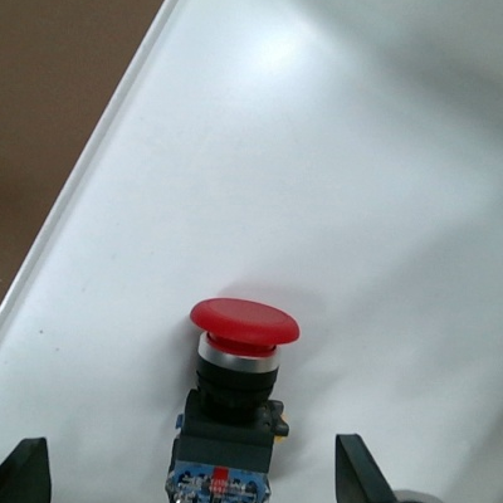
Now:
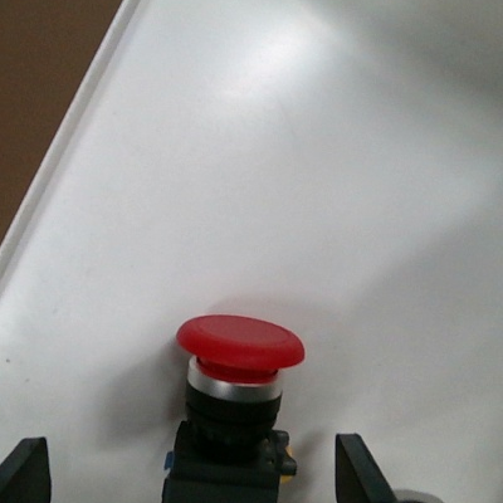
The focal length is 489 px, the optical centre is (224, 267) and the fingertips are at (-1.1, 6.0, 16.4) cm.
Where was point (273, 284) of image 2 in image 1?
[275, 272]
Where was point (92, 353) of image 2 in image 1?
[115, 327]
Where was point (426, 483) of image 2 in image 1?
[402, 453]
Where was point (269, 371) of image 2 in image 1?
[269, 347]
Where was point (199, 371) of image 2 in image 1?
[208, 345]
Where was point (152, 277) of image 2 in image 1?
[170, 262]
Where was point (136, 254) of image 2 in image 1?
[156, 242]
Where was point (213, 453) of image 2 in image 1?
[218, 415]
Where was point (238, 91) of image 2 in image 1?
[250, 102]
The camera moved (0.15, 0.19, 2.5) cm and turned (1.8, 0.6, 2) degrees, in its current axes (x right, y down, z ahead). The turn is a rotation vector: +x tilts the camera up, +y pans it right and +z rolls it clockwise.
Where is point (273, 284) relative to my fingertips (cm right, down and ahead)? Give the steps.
Same point in image 1: (275, 272)
Lens distortion: small
Without the rotation = (275, 272) rotated by (-1.8, -0.6, -2) degrees = (270, 286)
Shift in x = 270 − 273 = -3 px, too small to triangulate
Depth ≈ 17.3 cm
Right of the camera = (x − centre x) × depth / focal length = (273 − 224) × 17.3 / 489 = 1.7 cm
Down from the camera = (y − centre y) × depth / focal length = (284 − 267) × 17.3 / 489 = 0.6 cm
Offset = (right, down, depth) − fingertips = (1.7, 0.6, 17.3) − (-1.1, 6.0, 16.4) = (2.8, -5.4, 0.9) cm
Would closing now pinch that exact spot? no
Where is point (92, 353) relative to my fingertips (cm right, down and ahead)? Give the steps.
Same point in image 1: (115, 327)
Lens distortion: small
Without the rotation = (115, 327) rotated by (-1.8, -0.6, -2) degrees = (112, 347)
Shift in x = 112 − 92 = 20 px
Pixels from centre = 112 − 224 = -112 px
Depth = (focal length × move right − pixels from centre × move ahead) / shift = (489 × 0.15 − (-112) × 2.5) / 20 = (73.35 − (-280)) / 20 = 353.35 / 20 = 17.7 cm
Right of the camera = (x − centre x) × depth / focal length = (92 − 224) × 17.7 / 489 = -4.8 cm
Down from the camera = (y − centre y) × depth / focal length = (353 − 267) × 17.7 / 489 = 3.1 cm
Offset = (right, down, depth) − fingertips = (-4.8, 3.1, 17.7) − (-1.1, 6.0, 16.4) = (-3.7, -2.9, 1.3) cm
Would closing now pinch that exact spot? no
